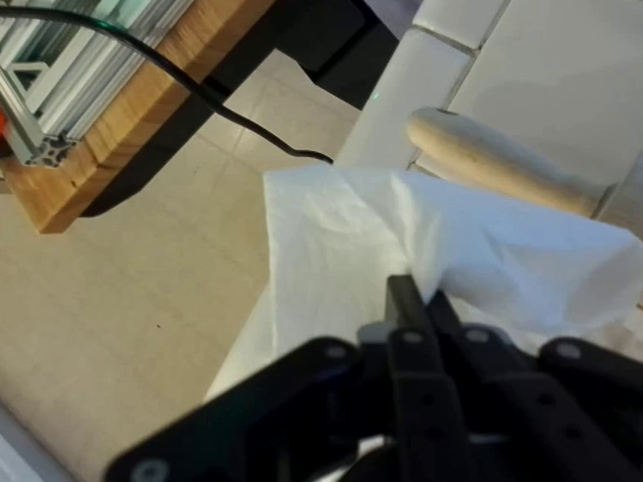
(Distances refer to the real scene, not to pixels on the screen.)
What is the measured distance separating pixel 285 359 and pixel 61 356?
1738mm

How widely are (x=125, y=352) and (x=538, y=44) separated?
59.04 inches

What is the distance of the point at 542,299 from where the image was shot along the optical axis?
0.567 ft

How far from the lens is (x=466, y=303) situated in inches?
6.58

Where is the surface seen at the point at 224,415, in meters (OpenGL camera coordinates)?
(-0.018, -0.032, -0.099)

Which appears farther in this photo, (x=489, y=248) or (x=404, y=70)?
(x=404, y=70)

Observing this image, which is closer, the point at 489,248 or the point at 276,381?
the point at 276,381

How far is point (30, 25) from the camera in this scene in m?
0.462

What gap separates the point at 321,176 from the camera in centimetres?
18.2

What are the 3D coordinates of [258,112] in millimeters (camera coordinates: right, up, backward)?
(-156, 317, -1359)

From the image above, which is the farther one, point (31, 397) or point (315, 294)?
point (31, 397)

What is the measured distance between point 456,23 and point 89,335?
156.1 centimetres

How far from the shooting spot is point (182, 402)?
58.40 inches

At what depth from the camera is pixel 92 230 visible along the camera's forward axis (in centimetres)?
156.7

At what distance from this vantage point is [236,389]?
0.351 feet

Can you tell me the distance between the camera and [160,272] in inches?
58.41

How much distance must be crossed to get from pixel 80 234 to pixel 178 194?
36.2 cm

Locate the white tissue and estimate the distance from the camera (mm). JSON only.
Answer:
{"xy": [333, 264], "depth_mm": 178}
